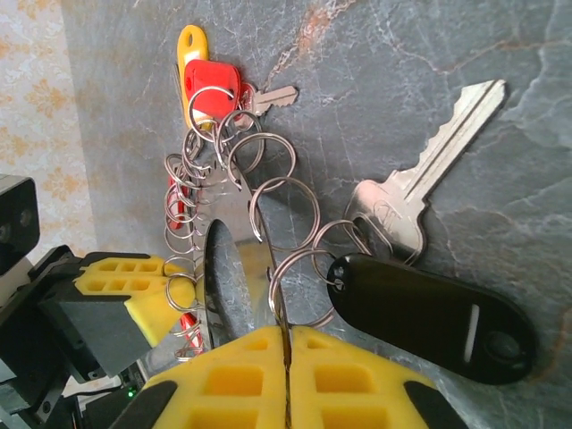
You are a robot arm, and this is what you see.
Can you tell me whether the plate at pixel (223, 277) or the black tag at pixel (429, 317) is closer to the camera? I'd say the black tag.
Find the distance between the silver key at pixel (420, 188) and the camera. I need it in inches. It's roughly 3.2 inches from the lens.
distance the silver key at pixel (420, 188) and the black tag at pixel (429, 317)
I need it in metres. Approximately 0.030 metres.
